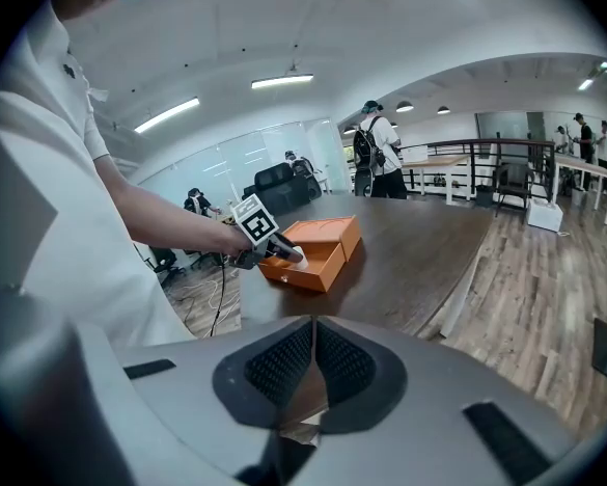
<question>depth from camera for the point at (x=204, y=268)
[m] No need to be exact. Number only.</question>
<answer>3.1</answer>
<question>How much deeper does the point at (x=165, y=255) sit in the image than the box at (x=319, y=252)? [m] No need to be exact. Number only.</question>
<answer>2.6</answer>
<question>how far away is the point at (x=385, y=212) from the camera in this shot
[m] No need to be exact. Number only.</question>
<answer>0.6</answer>
